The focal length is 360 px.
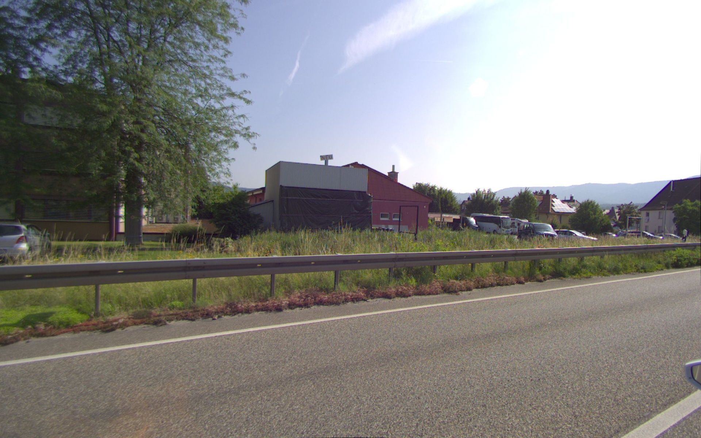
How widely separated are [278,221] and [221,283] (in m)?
16.1

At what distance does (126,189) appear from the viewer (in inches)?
691

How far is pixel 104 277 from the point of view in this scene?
16.5 ft

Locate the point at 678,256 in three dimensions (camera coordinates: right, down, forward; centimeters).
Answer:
(1290, 133, 1427)

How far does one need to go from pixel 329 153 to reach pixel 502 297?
18.1 meters

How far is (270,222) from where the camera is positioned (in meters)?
21.8

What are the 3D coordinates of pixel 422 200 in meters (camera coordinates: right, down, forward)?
(6.57, -1.92, 33.95)

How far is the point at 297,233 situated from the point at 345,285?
12.8 metres

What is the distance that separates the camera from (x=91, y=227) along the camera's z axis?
25.3 meters

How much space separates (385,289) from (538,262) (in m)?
5.91

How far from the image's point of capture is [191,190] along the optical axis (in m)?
19.5

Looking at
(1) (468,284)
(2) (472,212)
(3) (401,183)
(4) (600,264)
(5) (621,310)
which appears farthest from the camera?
(2) (472,212)

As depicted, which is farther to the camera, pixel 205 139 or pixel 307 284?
pixel 205 139

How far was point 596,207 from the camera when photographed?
228ft

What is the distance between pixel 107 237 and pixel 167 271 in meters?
25.1

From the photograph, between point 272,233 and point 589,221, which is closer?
point 272,233

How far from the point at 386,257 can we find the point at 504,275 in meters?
3.71

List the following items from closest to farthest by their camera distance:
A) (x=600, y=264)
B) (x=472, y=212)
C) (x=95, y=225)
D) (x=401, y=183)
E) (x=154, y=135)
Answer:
(x=600, y=264), (x=154, y=135), (x=95, y=225), (x=401, y=183), (x=472, y=212)

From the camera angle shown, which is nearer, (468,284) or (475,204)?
(468,284)

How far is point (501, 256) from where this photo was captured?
936cm

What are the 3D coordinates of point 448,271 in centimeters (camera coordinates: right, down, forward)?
(234, 118, 886)

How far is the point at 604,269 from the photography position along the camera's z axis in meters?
11.7

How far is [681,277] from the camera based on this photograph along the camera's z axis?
1046 centimetres
